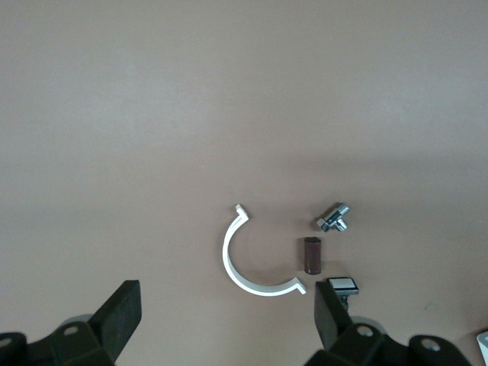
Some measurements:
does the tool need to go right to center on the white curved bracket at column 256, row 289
yes
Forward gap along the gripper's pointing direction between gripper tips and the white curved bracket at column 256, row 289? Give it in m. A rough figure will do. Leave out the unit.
0.36
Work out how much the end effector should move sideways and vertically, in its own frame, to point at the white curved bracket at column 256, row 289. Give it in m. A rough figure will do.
right 0.03, down 0.16
